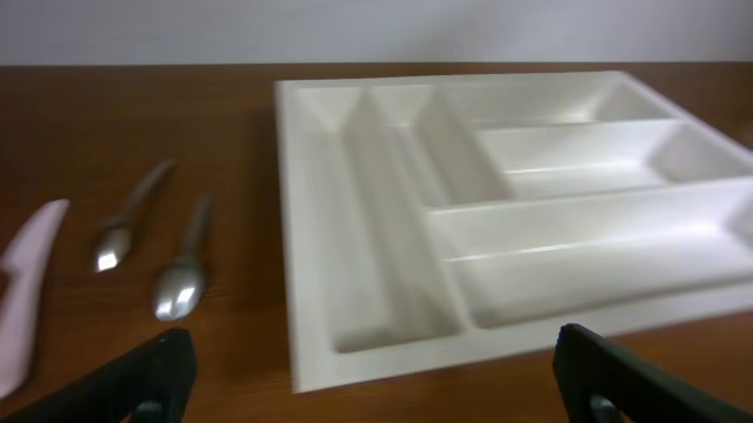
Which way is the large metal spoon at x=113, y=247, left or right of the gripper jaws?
For the large metal spoon at x=113, y=247, it's left.
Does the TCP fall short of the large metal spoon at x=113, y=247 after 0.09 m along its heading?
Yes
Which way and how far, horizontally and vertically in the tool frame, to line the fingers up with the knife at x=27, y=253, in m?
The in-plane displacement from the gripper axis to the knife at x=27, y=253 amounts to 0.254 m left and 0.076 m down.
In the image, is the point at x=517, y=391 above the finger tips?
No.
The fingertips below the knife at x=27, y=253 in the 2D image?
Yes.
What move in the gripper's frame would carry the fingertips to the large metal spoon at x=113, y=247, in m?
Go 0.194 m left, 0.073 m down and 0.167 m forward.
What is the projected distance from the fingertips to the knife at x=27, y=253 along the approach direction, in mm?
Still 162 mm.
